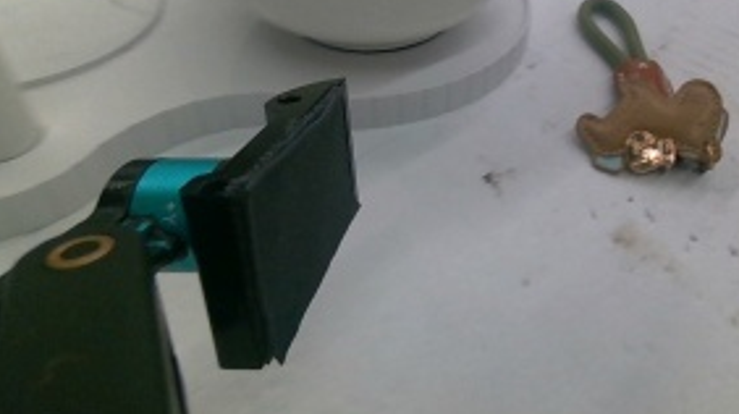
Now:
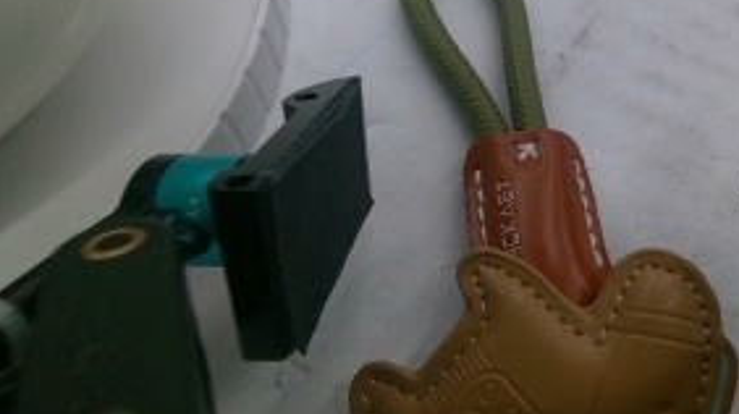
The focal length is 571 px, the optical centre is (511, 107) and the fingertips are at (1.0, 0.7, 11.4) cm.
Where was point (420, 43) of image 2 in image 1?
[587, 36]
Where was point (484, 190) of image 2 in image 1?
[624, 78]
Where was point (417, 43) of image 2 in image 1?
[585, 37]
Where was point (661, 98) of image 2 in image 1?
[701, 71]
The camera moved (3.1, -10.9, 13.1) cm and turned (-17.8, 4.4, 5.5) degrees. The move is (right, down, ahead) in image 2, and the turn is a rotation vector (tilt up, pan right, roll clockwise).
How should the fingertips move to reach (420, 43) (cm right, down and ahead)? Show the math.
In image 1: (587, 36)
Lens distortion: small
Without the rotation = (587, 36) rotated by (17.8, -4.4, -5.5) degrees = (531, -162)
Disparity in y = -162 − 43 = -205 px
Pixels from centre = -162 − 107 = -269 px
Depth = (focal length × move down − pixels from centre × move ahead) ÷ disparity = (571 × (-10.9) − (-269) × 13.1) ÷ (-205) = (-6223.9 − (-3523.9)) ÷ (-205) = -2700 ÷ (-205) = 13.2 cm
Right of the camera = (x − centre x) × depth ÷ focal length = (420 − 511) × 13.2 ÷ 571 = -2.1 cm
Down from the camera = (y − centre y) × depth ÷ focal length = (43 − 107) × 13.2 ÷ 571 = -1.5 cm
From the fingertips = (right, down, depth) − fingertips = (-2.1, -1.5, 13.2) − (1.0, 0.7, 11.4) = (-3.1, -2.2, 1.8) cm
Is that point where the fingertips would close? no
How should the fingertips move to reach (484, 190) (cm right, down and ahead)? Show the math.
In image 1: (624, 78)
Lens distortion: small
Without the rotation = (624, 78) rotated by (17.8, -4.4, -5.5) degrees = (573, -117)
Disparity in y = -117 − 190 = -307 px
Pixels from centre = -117 − 107 = -224 px
Depth = (focal length × move down − pixels from centre × move ahead) ÷ disparity = (571 × (-10.9) − (-224) × 13.1) ÷ (-307) = (-6223.9 − (-2934.4)) ÷ (-307) = -3289.5 ÷ (-307) = 10.7 cm
Right of the camera = (x − centre x) × depth ÷ focal length = (484 − 511) × 10.7 ÷ 571 = -0.5 cm
Down from the camera = (y − centre y) × depth ÷ focal length = (190 − 107) × 10.7 ÷ 571 = 1.6 cm
From the fingertips = (right, down, depth) − fingertips = (-0.5, 1.6, 10.7) − (1.0, 0.7, 11.4) = (-1.5, 0.9, -0.7) cm
Is that point where the fingertips would close? yes
